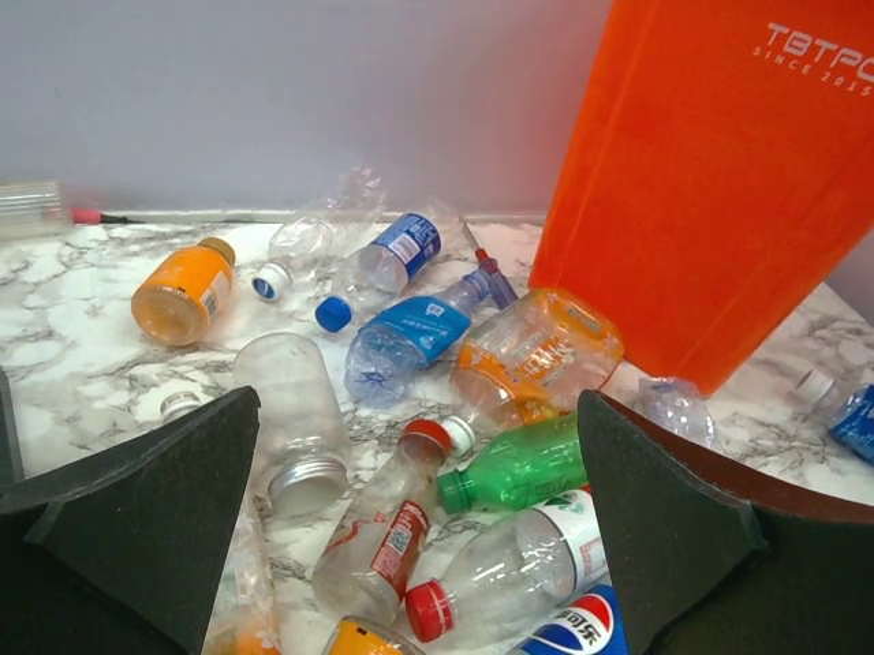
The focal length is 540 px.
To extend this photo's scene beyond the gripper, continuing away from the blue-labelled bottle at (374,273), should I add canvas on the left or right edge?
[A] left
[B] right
[B] right
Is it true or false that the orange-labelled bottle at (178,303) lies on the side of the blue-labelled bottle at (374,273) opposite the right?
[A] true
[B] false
[A] true
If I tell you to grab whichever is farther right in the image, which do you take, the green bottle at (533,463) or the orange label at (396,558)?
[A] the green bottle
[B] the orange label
[A] the green bottle
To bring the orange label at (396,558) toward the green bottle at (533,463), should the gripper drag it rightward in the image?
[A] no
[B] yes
[B] yes
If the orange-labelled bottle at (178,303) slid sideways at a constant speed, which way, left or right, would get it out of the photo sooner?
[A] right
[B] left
[B] left
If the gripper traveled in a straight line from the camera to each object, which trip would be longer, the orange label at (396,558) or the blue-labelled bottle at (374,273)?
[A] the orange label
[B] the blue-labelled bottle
[B] the blue-labelled bottle
